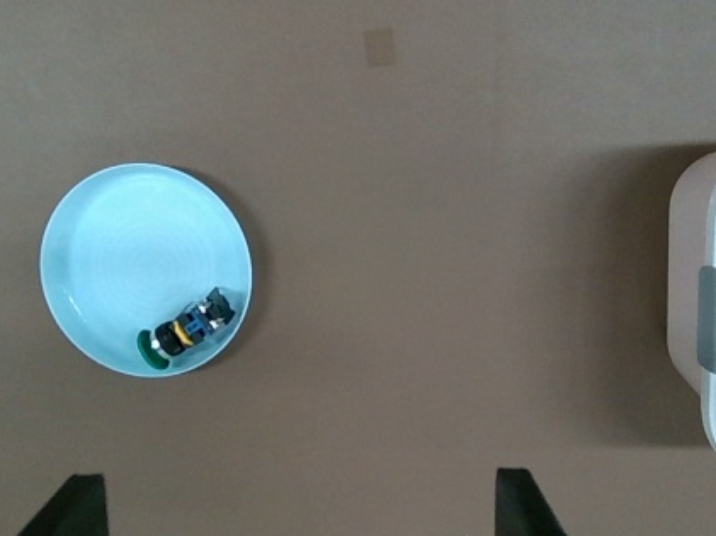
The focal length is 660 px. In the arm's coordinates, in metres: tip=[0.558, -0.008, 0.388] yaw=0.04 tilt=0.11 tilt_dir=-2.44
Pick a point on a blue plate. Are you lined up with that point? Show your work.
Blue plate: at (140, 240)
Where the gripper would land: (375, 236)
Error right in the image: about -0.202 m
Error up in the image: about -0.002 m
Image right, in the arm's axes = (cos(yaw), sin(yaw)) = (cos(0.04), sin(0.04)) = (0.999, 0.040)
Image up, in the arm's axes = (-sin(yaw), cos(yaw)) = (-0.040, 0.999)
Move = error right * image right + error up * image up = -0.202 * (0.999, 0.040) + (-0.002) * (-0.040, 0.999) = (-0.202, -0.010) m
Goal = tip + move = (0.558, -0.008) + (-0.202, -0.010) = (0.356, -0.018) m
Distance to move = sqrt((-0.202)^2 + (-0.010)^2) = 0.202 m
Lined up (within 0.02 m)? 0.202 >= 0.02, so no
